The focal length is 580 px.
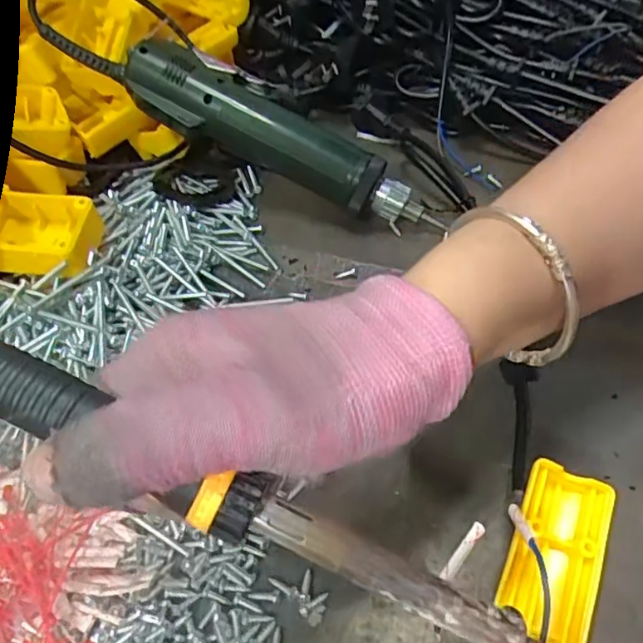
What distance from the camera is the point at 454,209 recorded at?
0.41 meters

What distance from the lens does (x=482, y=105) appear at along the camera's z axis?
441mm

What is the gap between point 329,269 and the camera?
0.39 meters

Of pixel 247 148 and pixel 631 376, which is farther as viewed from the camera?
pixel 247 148

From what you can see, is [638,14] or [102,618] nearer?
[102,618]

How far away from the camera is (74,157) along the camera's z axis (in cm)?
41.8

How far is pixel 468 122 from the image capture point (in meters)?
0.46

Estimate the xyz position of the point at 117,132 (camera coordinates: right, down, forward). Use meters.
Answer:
(-0.156, -0.145, 0.442)

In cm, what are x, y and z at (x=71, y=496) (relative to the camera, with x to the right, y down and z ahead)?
(-6.4, 4.4, 14.6)

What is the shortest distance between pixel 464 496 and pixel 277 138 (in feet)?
0.83

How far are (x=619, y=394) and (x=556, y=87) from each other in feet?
0.82

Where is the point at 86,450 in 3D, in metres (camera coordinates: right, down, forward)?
(-0.059, 0.032, 0.144)

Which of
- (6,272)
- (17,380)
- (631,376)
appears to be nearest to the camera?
(17,380)

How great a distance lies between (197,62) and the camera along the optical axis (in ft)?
1.29

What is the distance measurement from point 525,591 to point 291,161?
0.28m

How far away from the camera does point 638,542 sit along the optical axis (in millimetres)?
255

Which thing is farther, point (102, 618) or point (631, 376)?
point (631, 376)

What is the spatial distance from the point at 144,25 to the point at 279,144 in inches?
6.19

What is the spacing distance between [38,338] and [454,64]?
14.48 inches

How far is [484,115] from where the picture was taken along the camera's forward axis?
45.3cm

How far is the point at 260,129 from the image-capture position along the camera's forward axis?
0.39 meters

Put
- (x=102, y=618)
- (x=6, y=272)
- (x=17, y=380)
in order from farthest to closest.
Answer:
(x=6, y=272) > (x=102, y=618) > (x=17, y=380)
